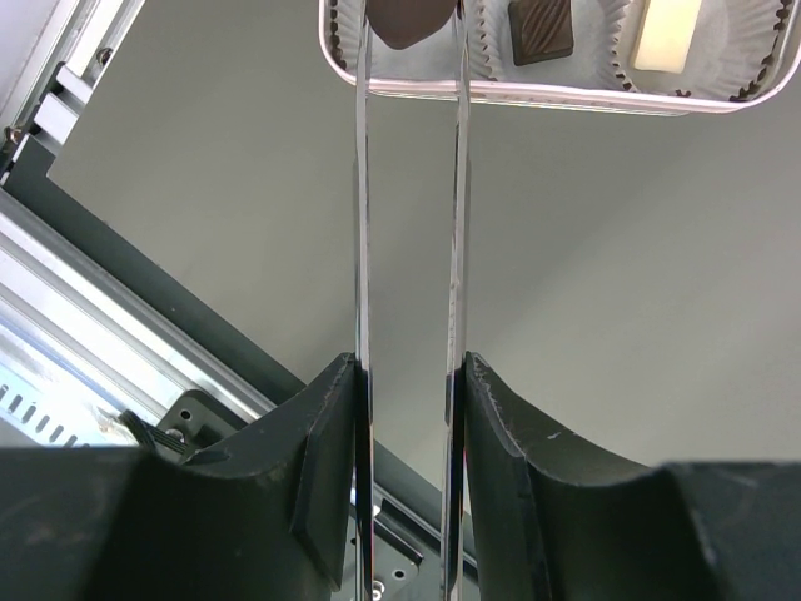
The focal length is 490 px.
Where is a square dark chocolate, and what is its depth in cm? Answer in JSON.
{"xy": [541, 28], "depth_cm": 21.6}
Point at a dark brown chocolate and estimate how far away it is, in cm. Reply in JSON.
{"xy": [407, 19], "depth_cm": 18.9}
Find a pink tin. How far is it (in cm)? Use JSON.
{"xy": [538, 98], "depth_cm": 20.6}
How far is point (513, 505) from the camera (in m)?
0.072
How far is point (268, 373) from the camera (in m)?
0.312
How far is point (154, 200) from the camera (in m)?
0.278
